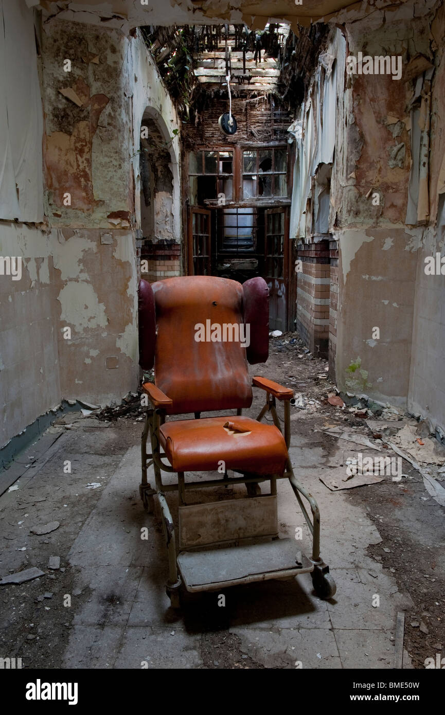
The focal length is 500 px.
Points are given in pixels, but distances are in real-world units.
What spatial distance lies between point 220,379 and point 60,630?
4.23 feet

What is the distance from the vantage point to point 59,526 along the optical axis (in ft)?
8.28

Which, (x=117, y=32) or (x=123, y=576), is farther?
(x=117, y=32)

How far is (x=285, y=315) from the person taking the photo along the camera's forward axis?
8000 millimetres

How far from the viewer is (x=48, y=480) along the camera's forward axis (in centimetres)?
304

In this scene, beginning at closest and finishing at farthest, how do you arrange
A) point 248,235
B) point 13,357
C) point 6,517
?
point 6,517 < point 13,357 < point 248,235

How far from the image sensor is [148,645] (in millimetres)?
1717

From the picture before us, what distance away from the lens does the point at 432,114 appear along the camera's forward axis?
363cm

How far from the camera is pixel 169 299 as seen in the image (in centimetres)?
262

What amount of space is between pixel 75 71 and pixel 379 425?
3588 mm

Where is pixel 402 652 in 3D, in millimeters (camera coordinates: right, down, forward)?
(605, 991, 1691)

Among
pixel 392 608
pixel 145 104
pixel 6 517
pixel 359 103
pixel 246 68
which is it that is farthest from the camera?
pixel 246 68

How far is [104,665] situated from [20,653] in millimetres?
304

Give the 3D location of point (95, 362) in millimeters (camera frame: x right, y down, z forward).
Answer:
(-1075, 41, 4262)

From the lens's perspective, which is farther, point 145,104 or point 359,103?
point 145,104

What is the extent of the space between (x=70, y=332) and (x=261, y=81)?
5226 mm

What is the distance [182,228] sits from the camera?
7.70 m

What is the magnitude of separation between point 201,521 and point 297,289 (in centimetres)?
607

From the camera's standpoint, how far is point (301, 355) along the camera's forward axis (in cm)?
632

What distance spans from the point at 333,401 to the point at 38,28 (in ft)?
12.2

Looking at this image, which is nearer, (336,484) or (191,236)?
(336,484)

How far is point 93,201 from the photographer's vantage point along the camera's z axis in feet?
13.3

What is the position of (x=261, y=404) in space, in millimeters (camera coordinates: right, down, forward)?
(347, 419, 4535)
